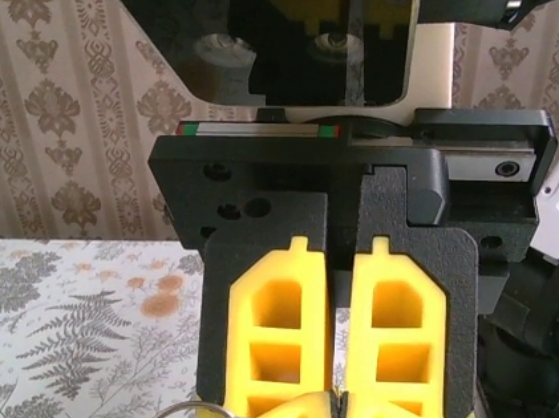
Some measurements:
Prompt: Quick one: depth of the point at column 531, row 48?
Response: I'd say 23.8 in.

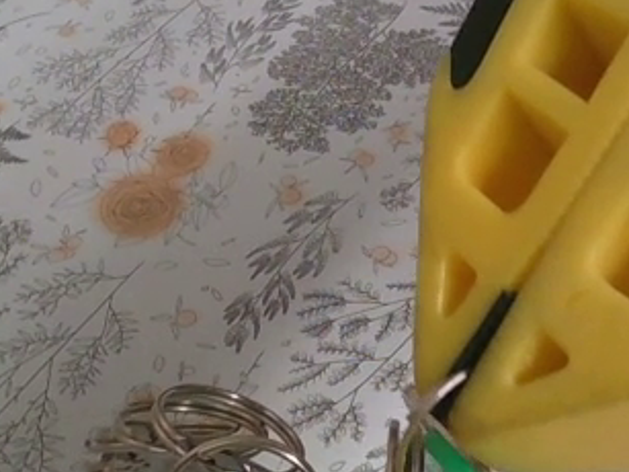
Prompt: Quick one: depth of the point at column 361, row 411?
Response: I'd say 13.4 in.

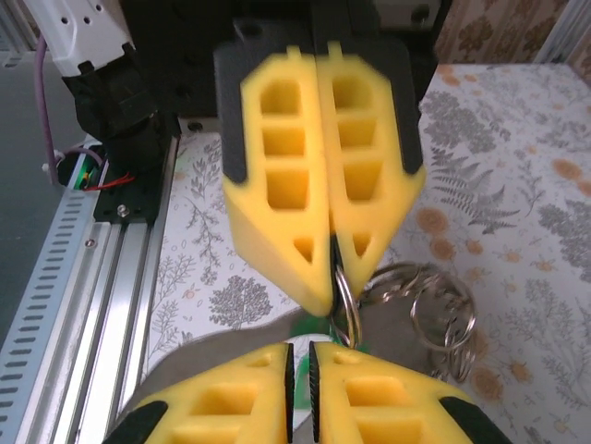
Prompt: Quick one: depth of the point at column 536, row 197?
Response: I'd say 18.6 in.

